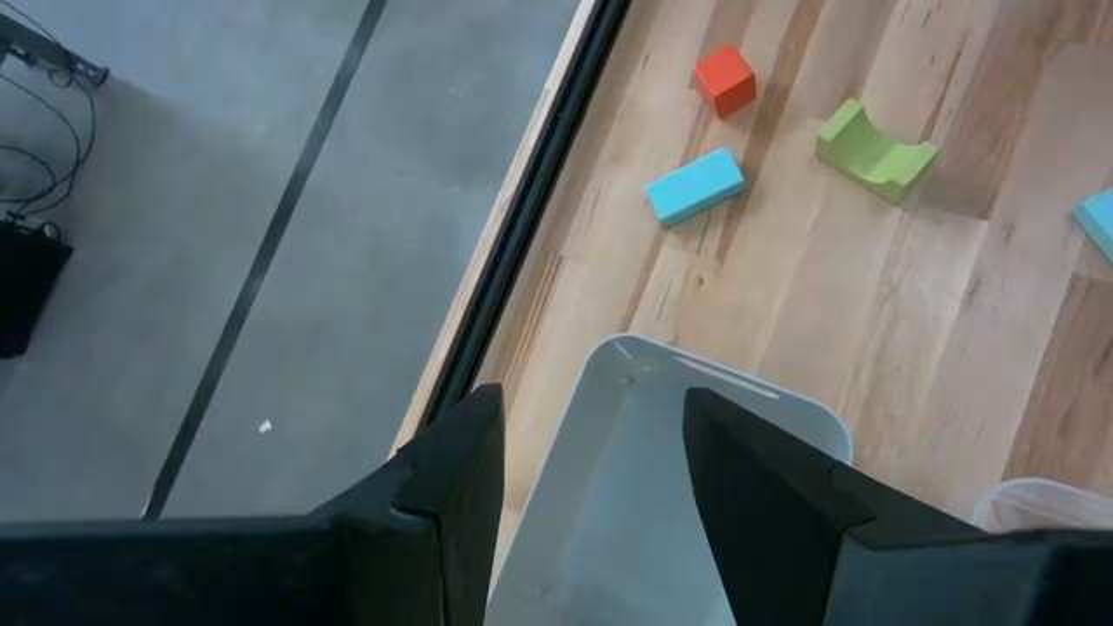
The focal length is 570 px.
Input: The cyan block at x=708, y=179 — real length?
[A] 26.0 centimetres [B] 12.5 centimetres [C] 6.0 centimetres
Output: [C] 6.0 centimetres
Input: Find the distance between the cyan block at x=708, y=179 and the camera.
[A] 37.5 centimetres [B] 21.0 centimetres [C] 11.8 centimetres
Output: [A] 37.5 centimetres
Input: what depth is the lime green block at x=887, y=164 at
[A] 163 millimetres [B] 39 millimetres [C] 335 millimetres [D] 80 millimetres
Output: [C] 335 millimetres
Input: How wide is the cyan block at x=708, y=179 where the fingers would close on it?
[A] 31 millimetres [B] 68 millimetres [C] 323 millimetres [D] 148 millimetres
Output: [A] 31 millimetres
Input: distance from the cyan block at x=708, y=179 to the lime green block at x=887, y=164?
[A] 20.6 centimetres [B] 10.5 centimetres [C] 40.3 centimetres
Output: [B] 10.5 centimetres
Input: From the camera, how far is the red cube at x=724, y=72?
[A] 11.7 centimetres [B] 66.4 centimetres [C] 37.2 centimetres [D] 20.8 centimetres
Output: [C] 37.2 centimetres
